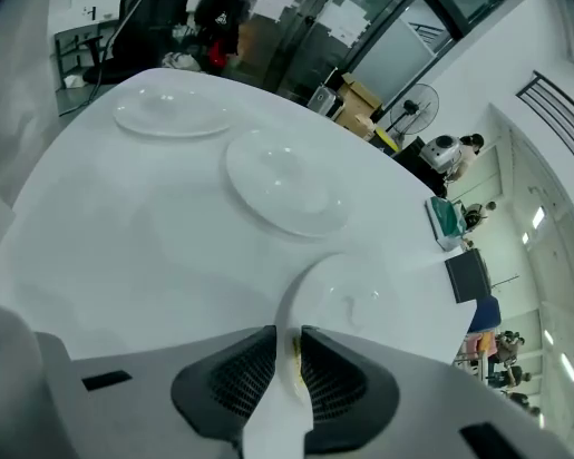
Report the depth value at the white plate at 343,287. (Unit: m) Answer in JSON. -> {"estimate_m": 0.151}
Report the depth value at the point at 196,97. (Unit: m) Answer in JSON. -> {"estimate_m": 0.201}
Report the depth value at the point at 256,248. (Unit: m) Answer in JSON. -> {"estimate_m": 0.135}
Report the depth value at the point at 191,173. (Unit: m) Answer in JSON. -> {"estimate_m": 0.141}
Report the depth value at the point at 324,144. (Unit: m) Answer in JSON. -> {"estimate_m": 0.287}
